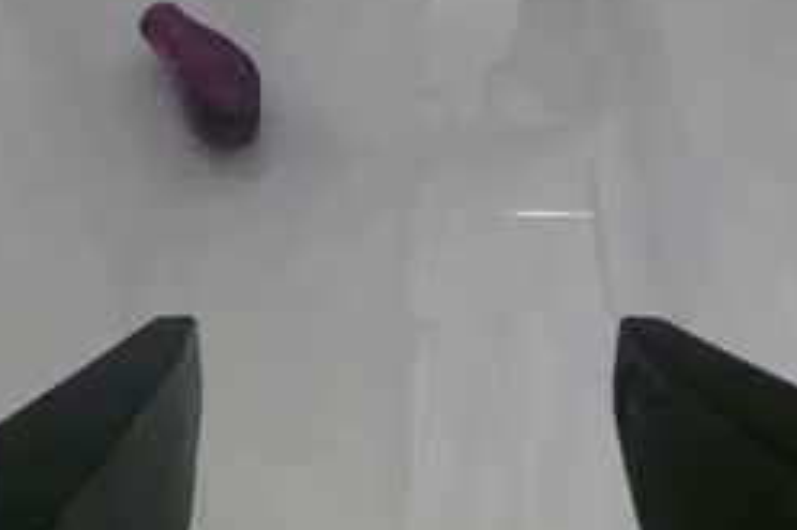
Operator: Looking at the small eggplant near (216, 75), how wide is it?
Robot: approx. 2.1 centimeters
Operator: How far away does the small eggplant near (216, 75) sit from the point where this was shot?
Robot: approx. 28.3 centimeters
